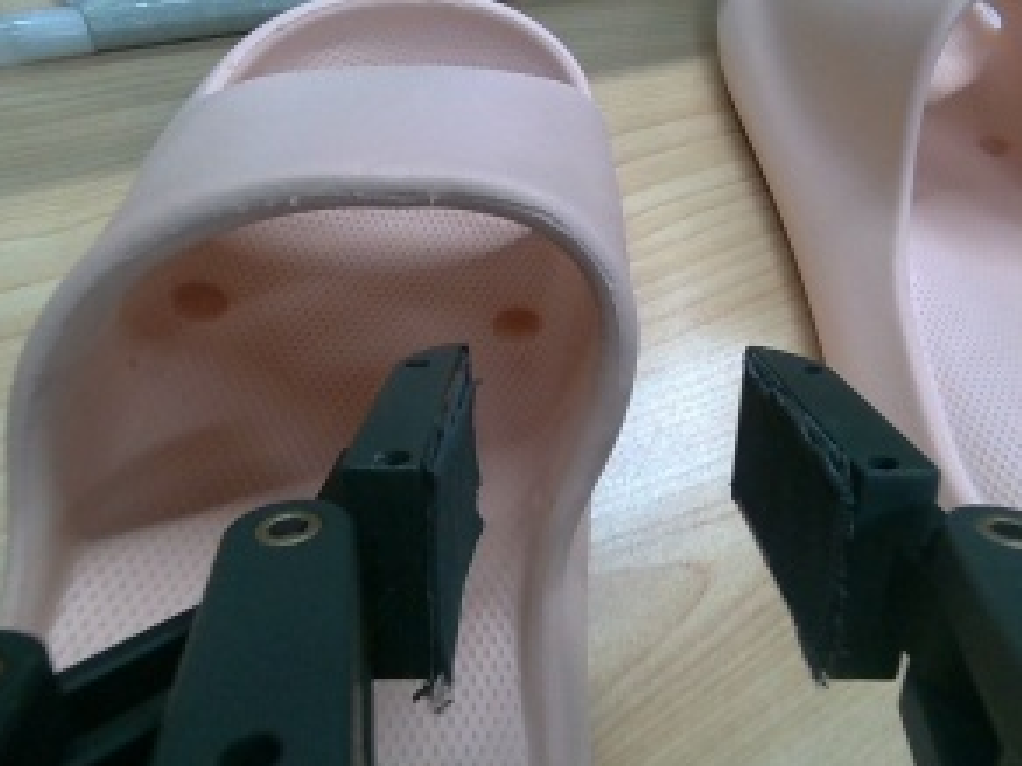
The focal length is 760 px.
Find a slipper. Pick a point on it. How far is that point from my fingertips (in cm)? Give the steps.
Where the fingertips would meet: at (627, 433), depth ≈ 11.2 cm
Slipper: at (404, 96), depth ≈ 11.5 cm
Forward = object depth - fingertip depth = 11.5 - 11.2 = 0.3 cm
Right of the fingertips ≈ -3.3 cm
Down from the fingertips ≈ -5.1 cm
Straight-line distance = sqrt(forward^2 + right^2 + down^2) = sqrt(0.3^2 + (-3.3)^2 + (-5.1)^2) = 6.1 cm
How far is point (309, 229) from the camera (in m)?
0.159
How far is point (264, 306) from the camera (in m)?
0.154
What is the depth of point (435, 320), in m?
0.163
